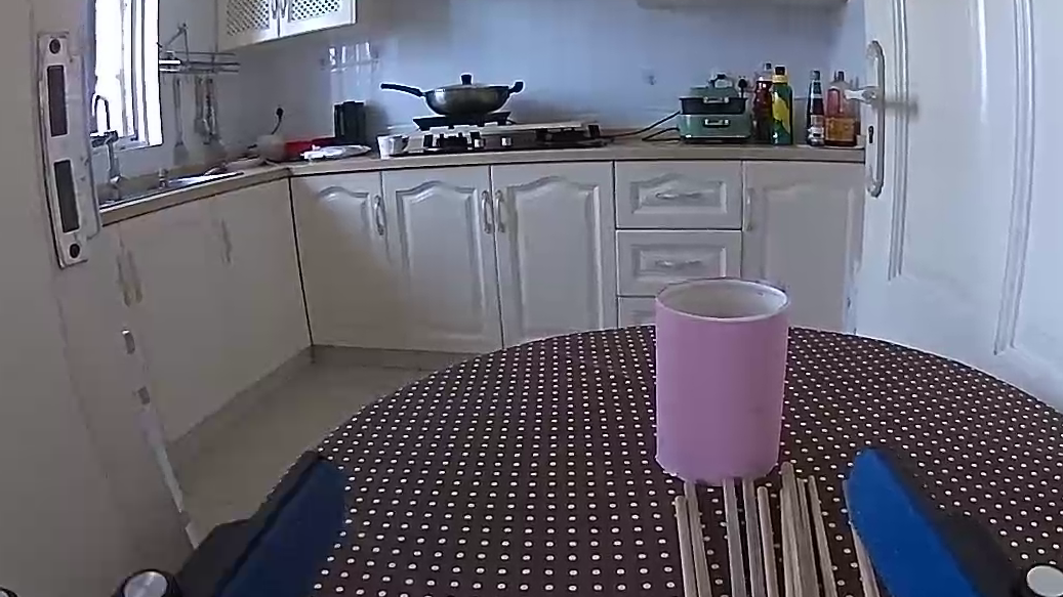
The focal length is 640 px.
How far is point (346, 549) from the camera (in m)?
0.272
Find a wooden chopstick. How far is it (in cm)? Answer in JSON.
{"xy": [828, 579], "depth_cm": 24.0}
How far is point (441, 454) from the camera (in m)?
0.363
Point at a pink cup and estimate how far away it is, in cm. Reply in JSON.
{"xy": [721, 333], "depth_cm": 31.9}
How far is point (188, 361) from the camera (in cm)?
138.4
